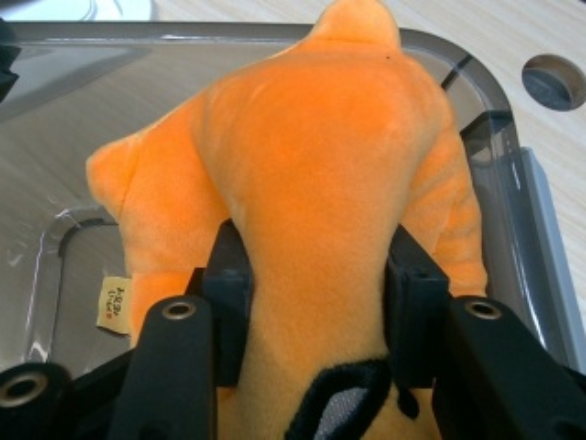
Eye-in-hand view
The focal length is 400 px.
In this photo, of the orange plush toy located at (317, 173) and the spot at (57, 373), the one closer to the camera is the spot at (57, 373).
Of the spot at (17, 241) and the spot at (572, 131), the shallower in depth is the spot at (17, 241).
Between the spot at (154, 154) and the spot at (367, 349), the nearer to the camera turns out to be the spot at (367, 349).
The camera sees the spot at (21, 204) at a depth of 243 millimetres.
